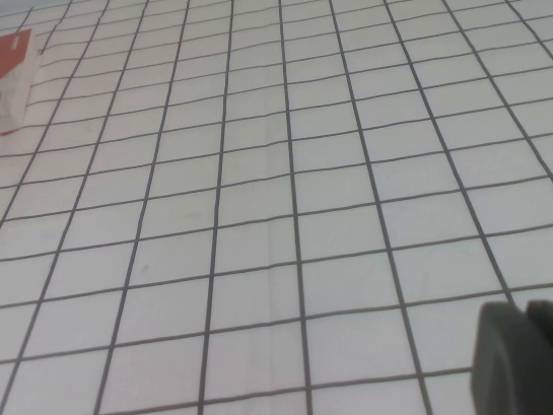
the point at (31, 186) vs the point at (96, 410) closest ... the point at (96, 410)
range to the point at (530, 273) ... 288 mm
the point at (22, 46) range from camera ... 596 mm
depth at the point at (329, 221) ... 346 mm
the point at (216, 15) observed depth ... 604 mm
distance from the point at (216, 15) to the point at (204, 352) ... 405 mm
